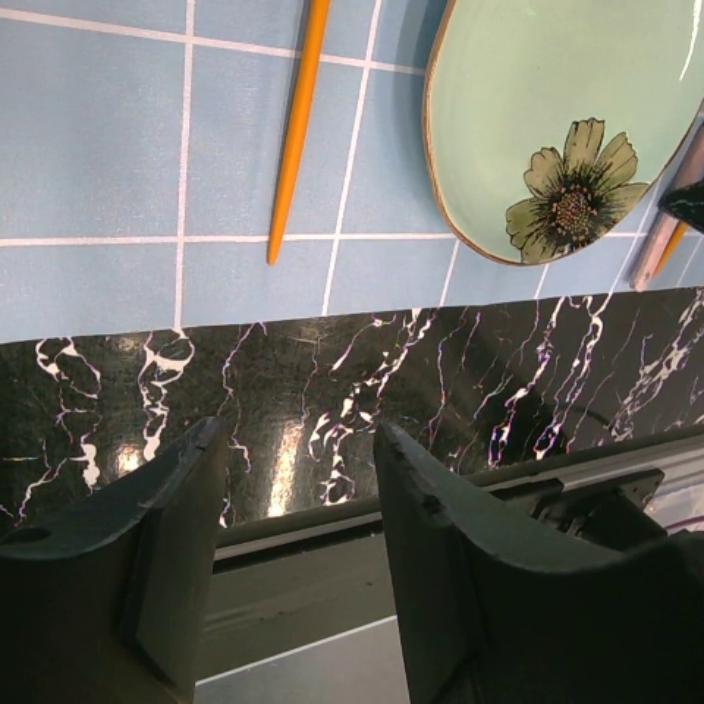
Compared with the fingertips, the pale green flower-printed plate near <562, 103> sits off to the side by 139 mm to the right.
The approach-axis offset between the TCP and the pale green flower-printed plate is 224 mm.
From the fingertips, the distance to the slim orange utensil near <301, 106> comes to 162 mm.
